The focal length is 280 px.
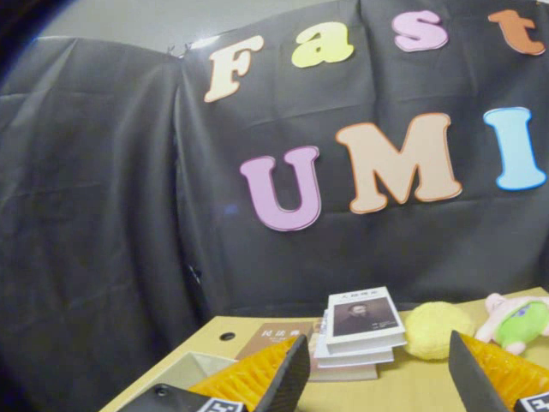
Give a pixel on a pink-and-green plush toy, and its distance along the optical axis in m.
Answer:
(522, 317), 0.340 m

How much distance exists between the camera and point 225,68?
1090 millimetres

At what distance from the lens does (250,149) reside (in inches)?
41.26

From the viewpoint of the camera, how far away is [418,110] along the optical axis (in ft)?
2.506

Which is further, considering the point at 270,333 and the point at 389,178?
the point at 389,178

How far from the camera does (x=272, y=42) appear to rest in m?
0.982

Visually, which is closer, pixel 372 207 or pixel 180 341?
pixel 372 207

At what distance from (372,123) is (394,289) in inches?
25.46

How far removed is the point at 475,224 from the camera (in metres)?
0.703

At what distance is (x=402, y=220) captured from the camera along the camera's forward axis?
2.692 ft

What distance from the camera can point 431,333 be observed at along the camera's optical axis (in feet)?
1.433

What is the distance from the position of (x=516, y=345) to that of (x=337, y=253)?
0.666 m

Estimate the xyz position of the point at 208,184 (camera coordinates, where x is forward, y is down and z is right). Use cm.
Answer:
(113.2, -10.1, -27.5)

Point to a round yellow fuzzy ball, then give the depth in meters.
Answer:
(436, 330), 0.436 meters

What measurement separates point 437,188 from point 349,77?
52.9 centimetres

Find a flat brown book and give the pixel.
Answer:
(271, 337)

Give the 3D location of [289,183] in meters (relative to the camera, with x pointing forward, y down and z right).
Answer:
(0.992, -0.089, 0.049)

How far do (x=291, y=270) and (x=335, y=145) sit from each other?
531 mm

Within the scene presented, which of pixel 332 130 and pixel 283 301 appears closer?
pixel 332 130

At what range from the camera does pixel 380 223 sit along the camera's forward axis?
0.857 m
